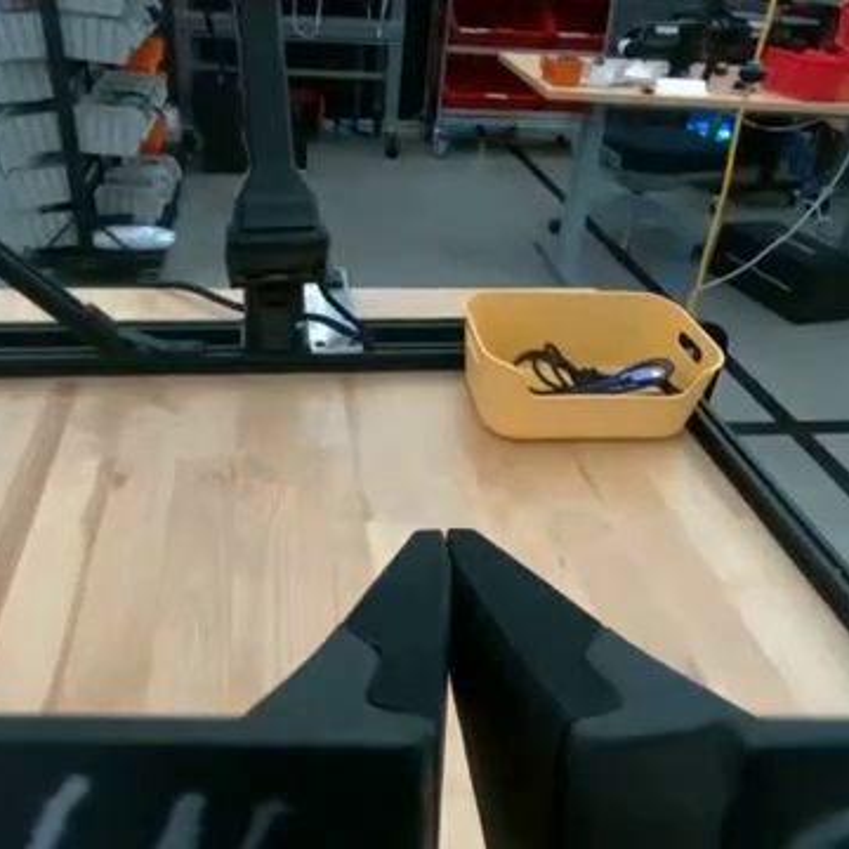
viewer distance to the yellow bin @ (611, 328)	70.3 centimetres
